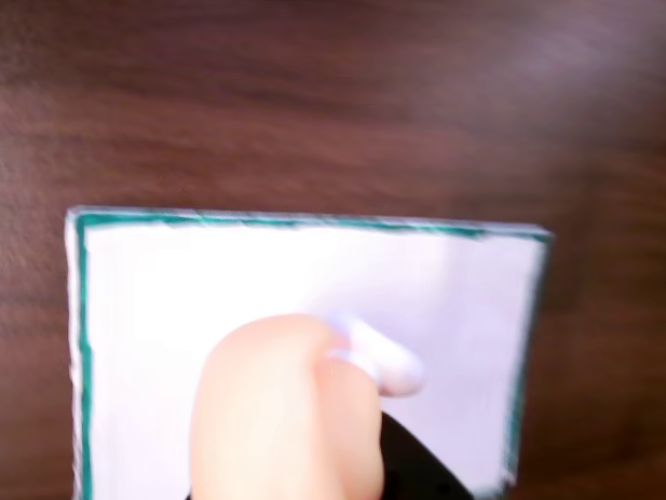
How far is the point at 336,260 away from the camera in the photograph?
202mm

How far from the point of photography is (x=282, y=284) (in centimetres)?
19.4

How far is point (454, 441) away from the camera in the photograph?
0.247m

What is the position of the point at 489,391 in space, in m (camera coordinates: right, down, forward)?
(0.105, 0.095, 0.251)

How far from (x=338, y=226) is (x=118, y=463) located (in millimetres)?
163

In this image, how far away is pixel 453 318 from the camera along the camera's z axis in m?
0.232

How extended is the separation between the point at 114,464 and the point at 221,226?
130 millimetres

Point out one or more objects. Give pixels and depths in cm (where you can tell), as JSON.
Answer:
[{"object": "duck", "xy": [392, 364]}, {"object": "sheet", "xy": [200, 274], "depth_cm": 18.1}]

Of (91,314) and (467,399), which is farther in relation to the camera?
(467,399)

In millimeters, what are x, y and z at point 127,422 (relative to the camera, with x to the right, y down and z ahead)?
(-101, 85, 181)

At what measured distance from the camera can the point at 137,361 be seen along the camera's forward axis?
0.584ft

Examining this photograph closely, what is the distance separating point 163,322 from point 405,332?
133 millimetres

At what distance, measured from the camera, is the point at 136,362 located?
0.178 metres

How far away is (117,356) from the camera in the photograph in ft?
0.573

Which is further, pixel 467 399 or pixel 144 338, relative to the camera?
pixel 467 399

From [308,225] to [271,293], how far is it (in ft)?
0.132

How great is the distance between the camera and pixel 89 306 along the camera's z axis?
0.548 ft
